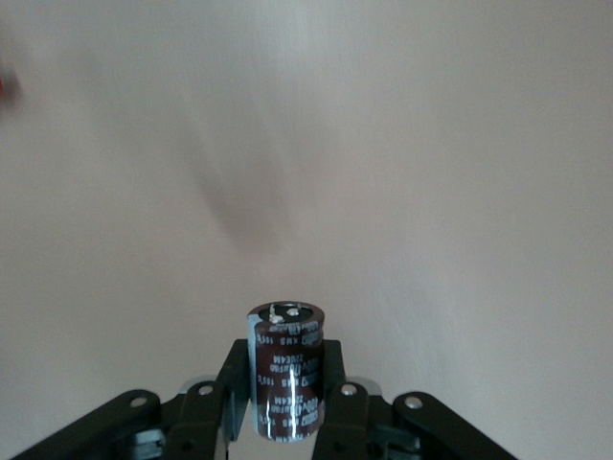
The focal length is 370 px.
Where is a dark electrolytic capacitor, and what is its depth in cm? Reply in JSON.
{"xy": [284, 369], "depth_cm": 13.5}
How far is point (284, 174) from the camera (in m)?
0.234
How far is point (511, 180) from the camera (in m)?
0.230
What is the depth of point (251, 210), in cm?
24.0
